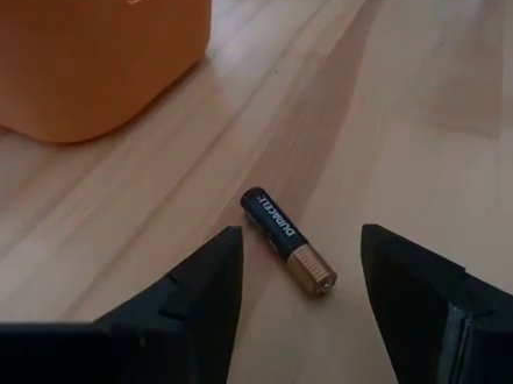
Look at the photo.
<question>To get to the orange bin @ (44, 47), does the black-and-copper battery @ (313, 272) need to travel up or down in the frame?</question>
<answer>up</answer>
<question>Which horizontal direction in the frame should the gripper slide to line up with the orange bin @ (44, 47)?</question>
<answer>left</answer>
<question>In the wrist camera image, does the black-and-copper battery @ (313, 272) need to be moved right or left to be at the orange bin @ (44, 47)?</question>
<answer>left</answer>
